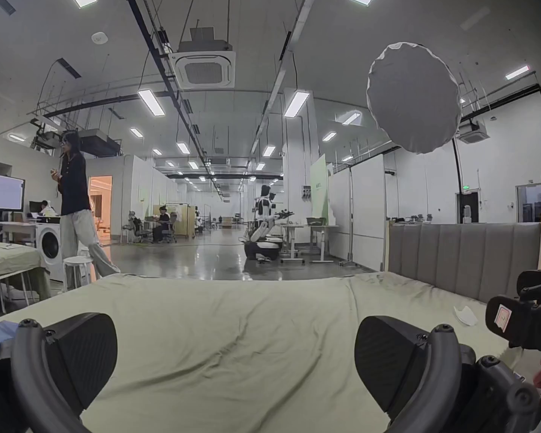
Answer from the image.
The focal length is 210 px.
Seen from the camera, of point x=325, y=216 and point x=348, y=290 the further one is point x=325, y=216.
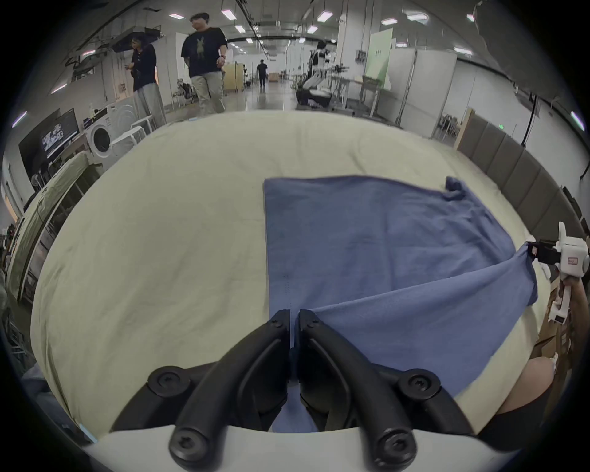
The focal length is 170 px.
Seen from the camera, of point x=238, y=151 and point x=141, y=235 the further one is point x=238, y=151.
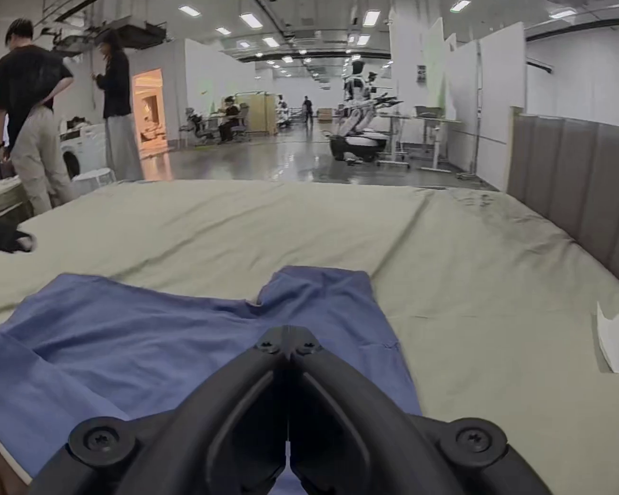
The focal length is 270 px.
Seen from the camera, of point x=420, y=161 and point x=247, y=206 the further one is point x=420, y=161.
